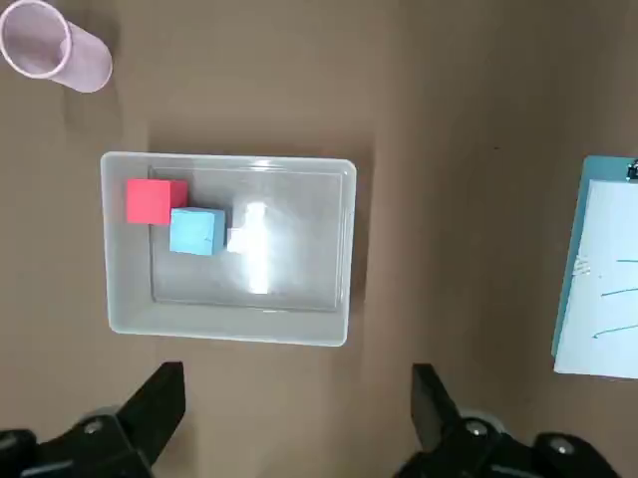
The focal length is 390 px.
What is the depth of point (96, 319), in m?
0.630
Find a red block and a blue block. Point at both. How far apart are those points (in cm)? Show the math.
Red block: at (152, 198), depth ≈ 53.1 cm
Blue block: at (197, 229), depth ≈ 53.6 cm
Difference across the image ≈ 7.5 cm
Depth difference = 53.6 - 53.1 = 0.5 cm
Straight-line distance = sqrt(difference across the image^2 + depth difference^2) = sqrt(7.5^2 + 0.5^2) = 7.5 cm
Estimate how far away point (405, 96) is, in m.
0.553
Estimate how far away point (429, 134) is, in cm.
55.9
